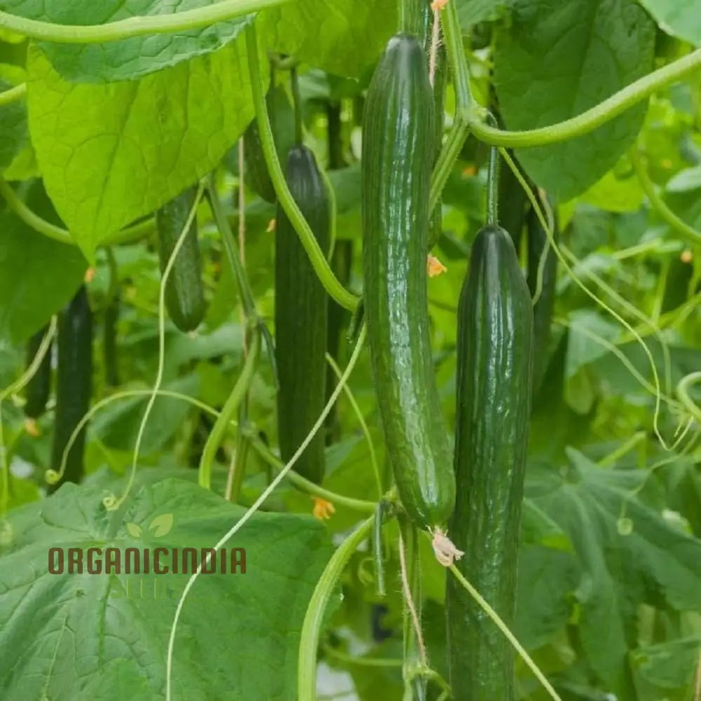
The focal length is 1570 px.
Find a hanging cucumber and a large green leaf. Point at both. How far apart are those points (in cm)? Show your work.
Hanging cucumber: at (404, 280), depth ≈ 85.8 cm
Large green leaf: at (132, 136), depth ≈ 110.5 cm
Difference in the image plane ≈ 21.4 cm
Depth difference = 110.5 - 85.8 = 24.7 cm
Total distance = sqrt(difference in the image plane^2 + depth difference^2) = sqrt(21.4^2 + 24.7^2) = 32.7 cm
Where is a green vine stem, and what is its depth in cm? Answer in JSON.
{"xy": [284, 188], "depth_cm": 101.5}
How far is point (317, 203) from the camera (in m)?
1.144
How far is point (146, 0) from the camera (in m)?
0.925
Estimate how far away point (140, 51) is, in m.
0.905
